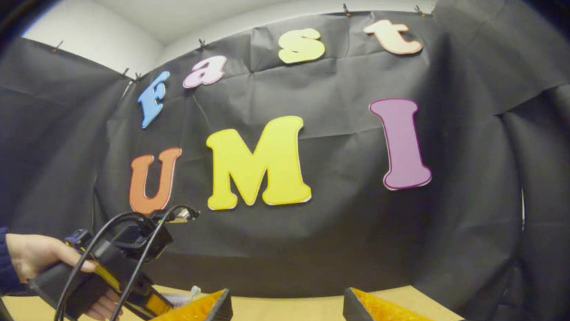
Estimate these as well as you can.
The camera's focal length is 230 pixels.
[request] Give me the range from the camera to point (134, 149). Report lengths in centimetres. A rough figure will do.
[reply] 96cm.
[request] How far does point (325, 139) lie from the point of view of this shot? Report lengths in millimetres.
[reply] 678mm.
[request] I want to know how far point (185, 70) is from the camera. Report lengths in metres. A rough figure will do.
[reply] 1.05m.
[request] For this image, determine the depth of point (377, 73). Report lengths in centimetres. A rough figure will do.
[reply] 71cm.
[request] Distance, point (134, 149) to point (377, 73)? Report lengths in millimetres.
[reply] 1151mm.
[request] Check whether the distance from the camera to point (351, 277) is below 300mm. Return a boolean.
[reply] False
